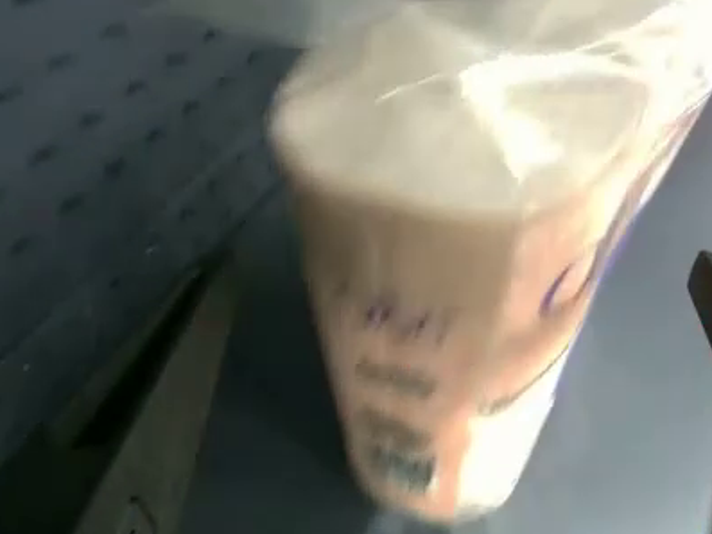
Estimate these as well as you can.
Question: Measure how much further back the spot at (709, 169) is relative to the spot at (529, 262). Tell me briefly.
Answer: About 9.6 inches.

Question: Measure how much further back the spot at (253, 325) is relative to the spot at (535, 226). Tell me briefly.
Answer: About 8.4 inches.

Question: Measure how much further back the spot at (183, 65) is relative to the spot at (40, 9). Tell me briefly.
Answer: About 2.5 inches.

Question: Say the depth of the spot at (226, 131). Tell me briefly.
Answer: Approximately 13.5 inches.

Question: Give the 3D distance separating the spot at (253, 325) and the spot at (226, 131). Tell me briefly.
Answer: It comes to 4.3 inches.

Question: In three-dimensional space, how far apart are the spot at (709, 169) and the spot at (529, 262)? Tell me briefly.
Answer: About 12.4 inches.

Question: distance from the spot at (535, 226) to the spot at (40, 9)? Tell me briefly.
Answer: approx 8.7 inches

